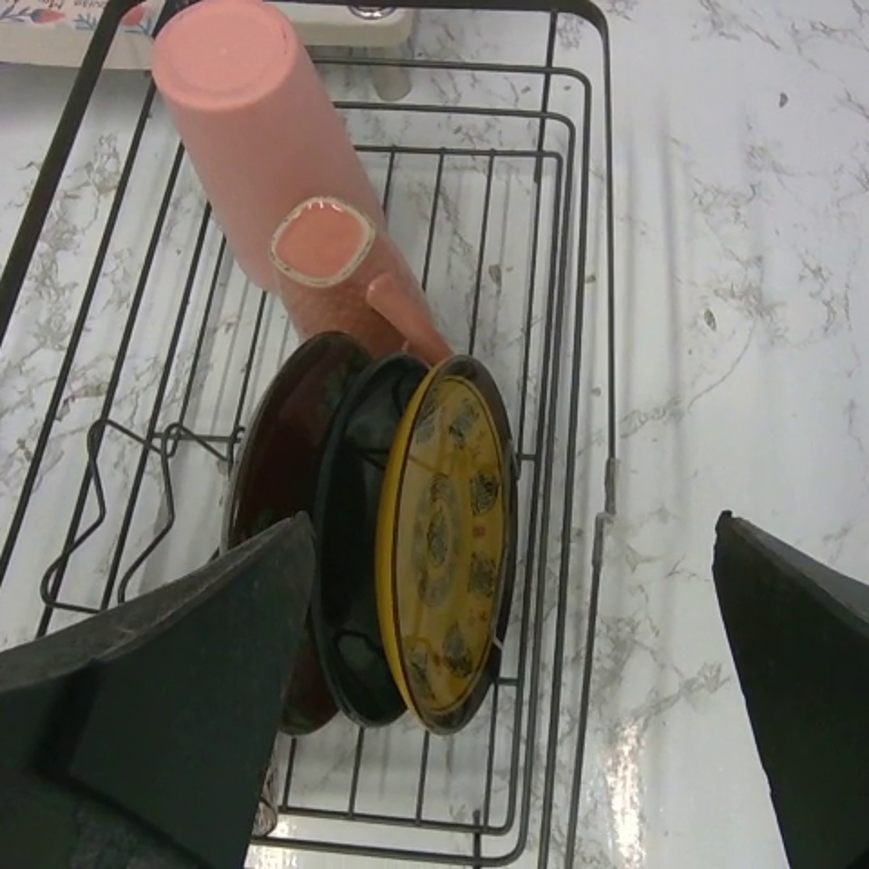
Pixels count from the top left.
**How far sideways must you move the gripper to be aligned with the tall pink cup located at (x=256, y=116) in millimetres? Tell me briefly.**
About 104 mm to the left.

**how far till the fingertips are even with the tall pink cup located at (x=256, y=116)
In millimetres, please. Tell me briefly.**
204 mm more.

